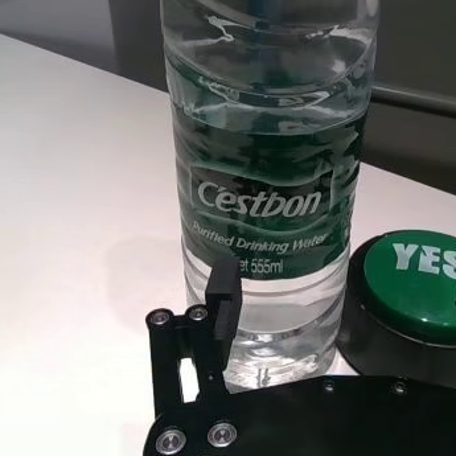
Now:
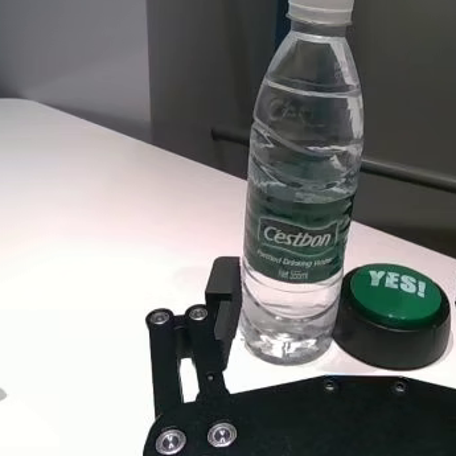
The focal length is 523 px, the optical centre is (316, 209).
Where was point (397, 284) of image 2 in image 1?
[438, 267]
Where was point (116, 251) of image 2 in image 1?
[36, 217]
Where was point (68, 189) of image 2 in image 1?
out of view
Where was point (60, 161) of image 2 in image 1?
out of view
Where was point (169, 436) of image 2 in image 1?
on the gripper
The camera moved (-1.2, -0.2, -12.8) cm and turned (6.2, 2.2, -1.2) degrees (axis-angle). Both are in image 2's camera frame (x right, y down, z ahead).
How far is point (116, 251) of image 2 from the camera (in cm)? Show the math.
Match in image 1: (36, 217)
Lens distortion: small
Without the rotation = (36, 217) rotated by (-6.2, -2.2, 1.2) degrees = (7, 268)
Disparity in x = 7 − 116 = -109 px
Pixels from centre = 7 − 316 = -309 px
Depth = (focal length × move right − pixels from centre × move ahead) ÷ disparity = (523 × (-1.2) − (-309) × (-12.8)) ÷ (-109) = (-627.6 − 3955.2) ÷ (-109) = -4582.8 ÷ (-109) = 42.0 cm
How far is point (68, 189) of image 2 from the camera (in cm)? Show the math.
Match in image 1: out of view, so can't triangulate
Depth by eye ≈ 50.1 cm
